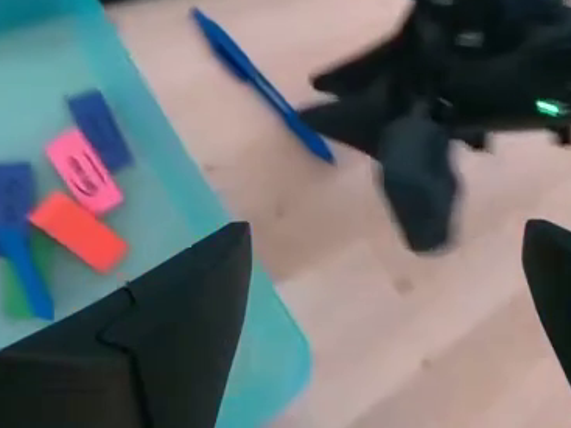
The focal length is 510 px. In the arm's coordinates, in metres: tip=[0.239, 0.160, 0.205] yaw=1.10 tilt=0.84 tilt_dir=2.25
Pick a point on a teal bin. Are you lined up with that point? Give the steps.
Teal bin: at (271, 357)
Spot straight below the gripper: (209, 321)
Offset right in the image ≈ 0.038 m
Offset up in the image ≈ -0.019 m
Image right, in the arm's axes = (cos(yaw), sin(yaw)) = (cos(1.10), sin(1.10)) = (0.454, 0.891)
Image up, in the arm's axes = (-sin(yaw), cos(yaw)) = (-0.891, 0.454)
Move = offset right * image right + offset up * image up = 0.038 * (0.454, 0.891) + (-0.019) * (-0.891, 0.454) = (0.034, 0.025) m
New position = tip + move = (0.239, 0.160) + (0.034, 0.025) = (0.273, 0.185) m
Distance to move = sqrt(0.034^2 + 0.025^2) = 0.042 m
Lined up (within 0.02 m)? 0.042 >= 0.02, so no
